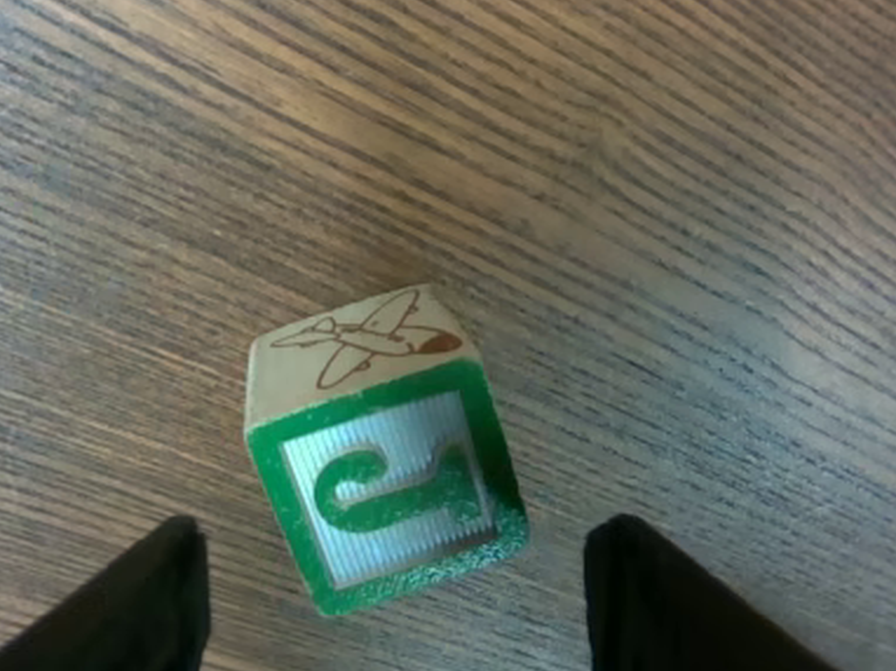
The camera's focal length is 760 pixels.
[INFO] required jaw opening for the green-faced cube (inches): 1.1
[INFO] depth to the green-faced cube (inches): 3.5
